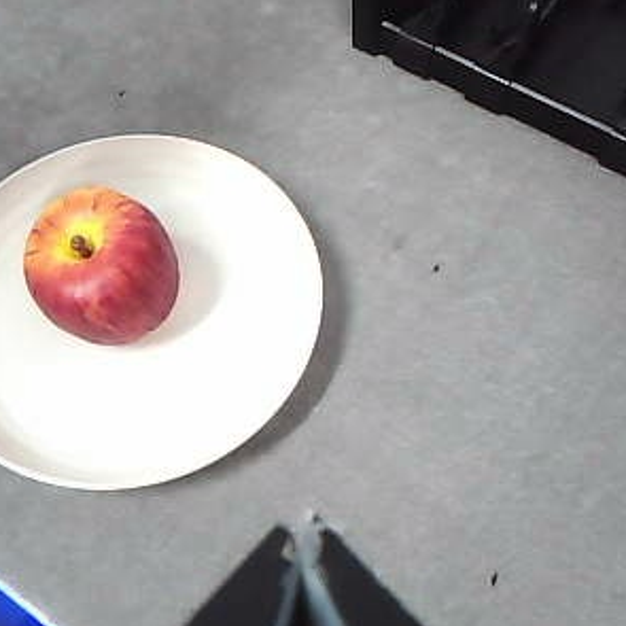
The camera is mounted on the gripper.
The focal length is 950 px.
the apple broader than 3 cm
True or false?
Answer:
True
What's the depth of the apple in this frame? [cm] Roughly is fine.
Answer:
43
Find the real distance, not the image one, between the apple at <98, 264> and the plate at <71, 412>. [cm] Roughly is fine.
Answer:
8
